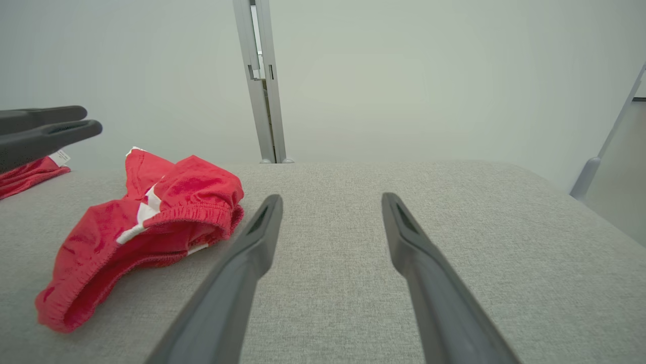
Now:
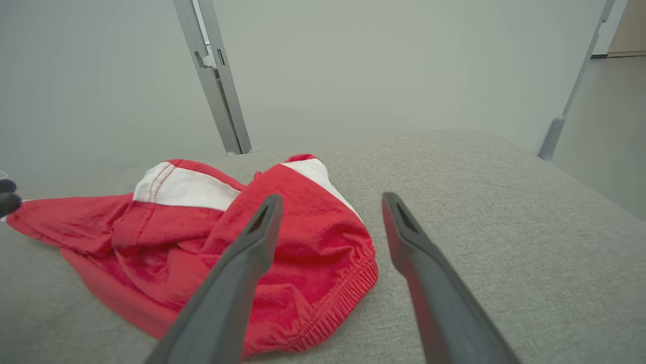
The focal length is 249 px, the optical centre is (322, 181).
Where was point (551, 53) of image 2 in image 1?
[591, 95]
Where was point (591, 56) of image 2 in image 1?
[633, 99]
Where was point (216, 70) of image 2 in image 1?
[264, 81]
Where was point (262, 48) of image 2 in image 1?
[309, 67]
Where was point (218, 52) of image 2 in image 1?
[269, 67]
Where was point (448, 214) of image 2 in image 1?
[486, 243]
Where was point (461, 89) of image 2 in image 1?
[496, 122]
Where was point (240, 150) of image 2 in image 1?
[275, 159]
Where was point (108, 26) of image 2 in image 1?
[174, 35]
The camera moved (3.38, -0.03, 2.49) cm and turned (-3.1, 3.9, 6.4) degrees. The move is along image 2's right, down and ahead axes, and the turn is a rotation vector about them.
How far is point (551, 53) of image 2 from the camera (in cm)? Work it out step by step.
Same point in image 1: (591, 95)
Lens distortion: too large to triangulate
Depth ≈ 64.4 cm
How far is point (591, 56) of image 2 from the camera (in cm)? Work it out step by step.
Same point in image 1: (633, 99)
Lens distortion: too large to triangulate
Depth ≈ 65.8 cm
